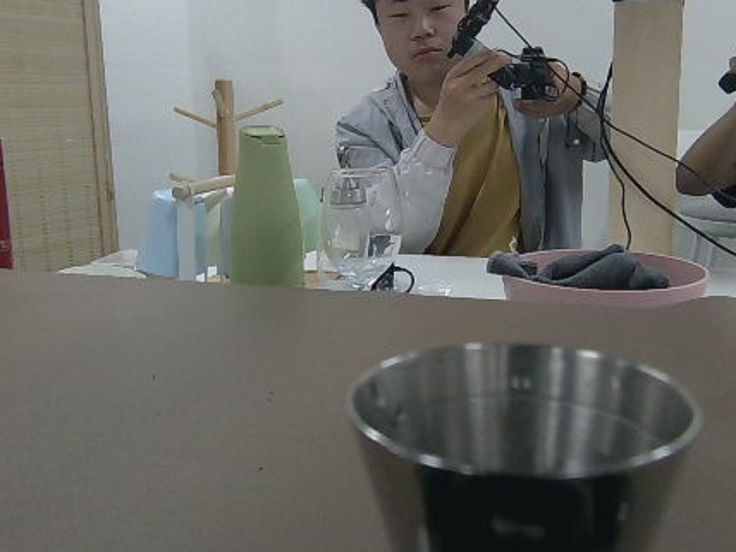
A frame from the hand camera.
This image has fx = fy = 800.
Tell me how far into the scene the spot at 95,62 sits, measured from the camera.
I'd estimate 1.96 metres.
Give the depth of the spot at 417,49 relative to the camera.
Maybe 1.37 metres.
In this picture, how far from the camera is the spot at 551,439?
I'd say 0.13 metres.
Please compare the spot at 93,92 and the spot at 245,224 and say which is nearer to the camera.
It looks like the spot at 245,224 is nearer.
